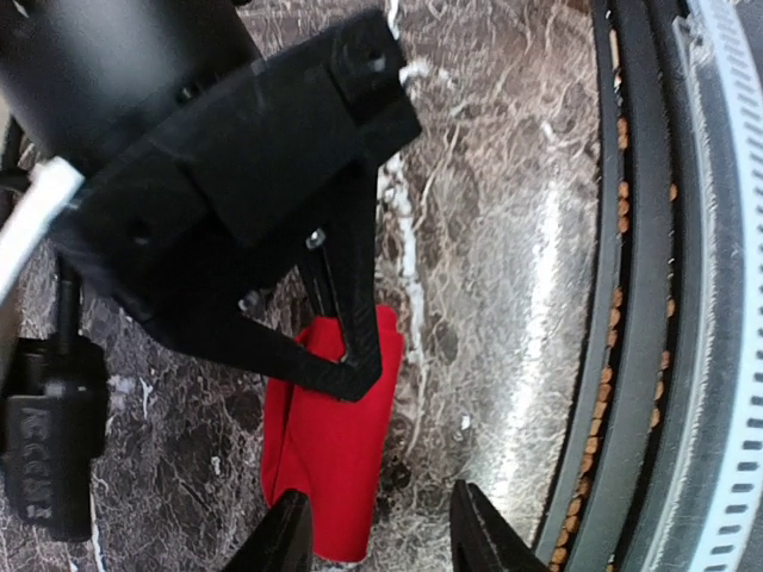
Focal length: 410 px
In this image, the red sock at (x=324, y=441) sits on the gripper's left.
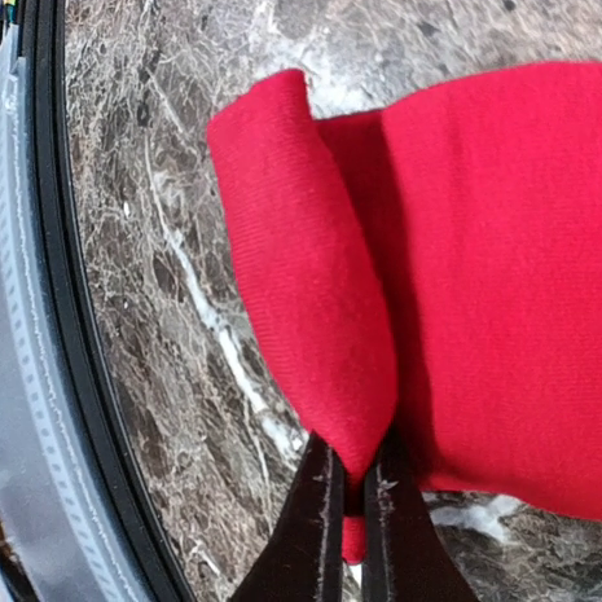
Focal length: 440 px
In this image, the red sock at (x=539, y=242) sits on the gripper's right.
